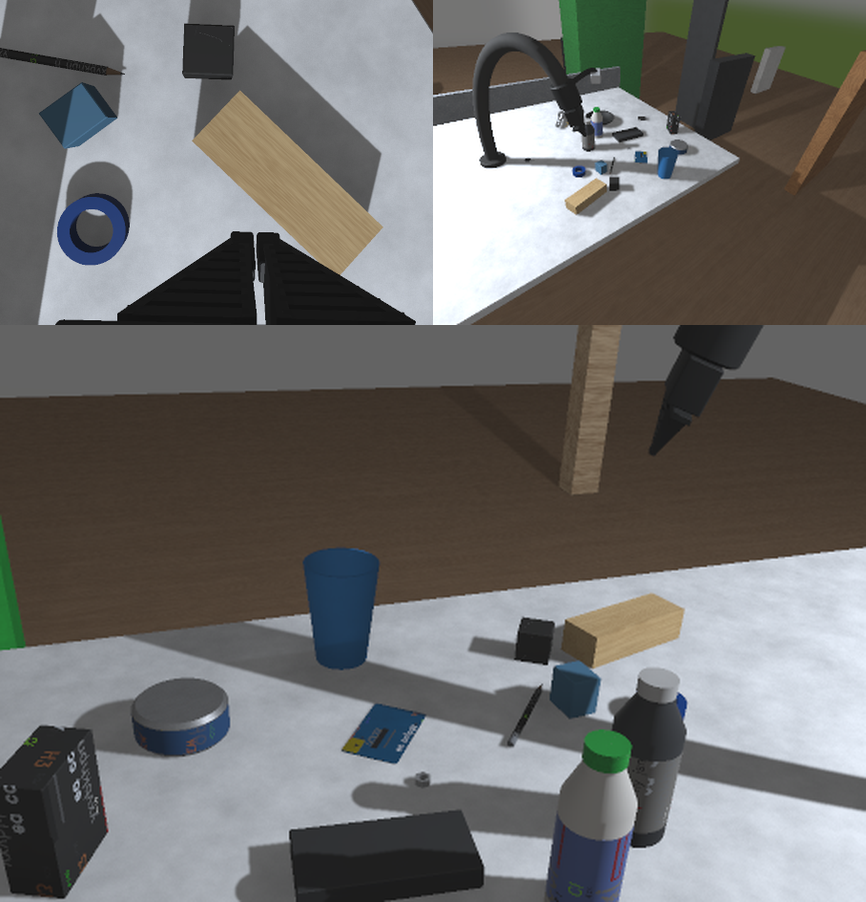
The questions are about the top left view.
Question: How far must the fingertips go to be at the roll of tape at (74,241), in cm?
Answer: It's 25.7 cm.

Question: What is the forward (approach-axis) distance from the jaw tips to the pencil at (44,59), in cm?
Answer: Still 24.0 cm.

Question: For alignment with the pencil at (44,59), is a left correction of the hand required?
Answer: Yes.

